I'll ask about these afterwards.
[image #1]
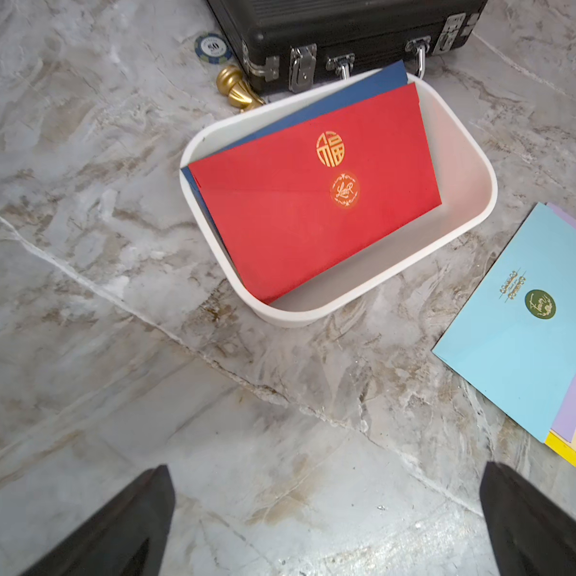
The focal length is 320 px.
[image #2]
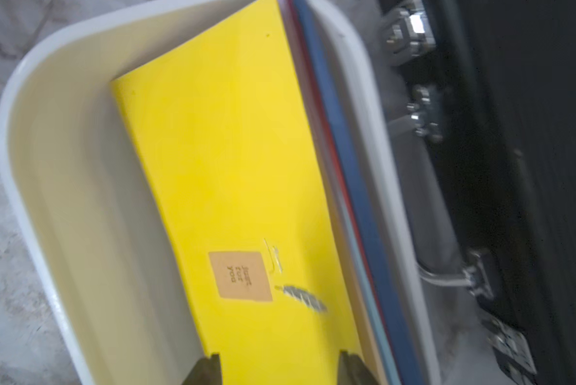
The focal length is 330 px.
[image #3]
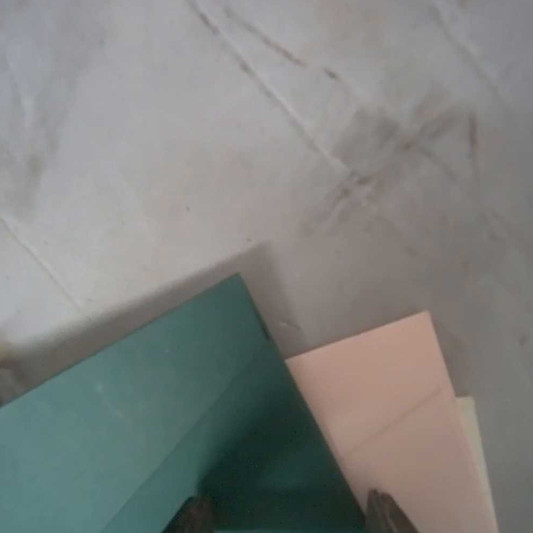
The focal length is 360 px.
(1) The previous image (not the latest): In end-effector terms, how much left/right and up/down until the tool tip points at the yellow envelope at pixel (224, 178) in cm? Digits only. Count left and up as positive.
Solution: [+2.8, +1.9]
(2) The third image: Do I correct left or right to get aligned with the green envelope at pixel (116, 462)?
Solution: left
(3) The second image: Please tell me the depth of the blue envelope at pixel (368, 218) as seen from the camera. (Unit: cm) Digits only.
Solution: 15.2
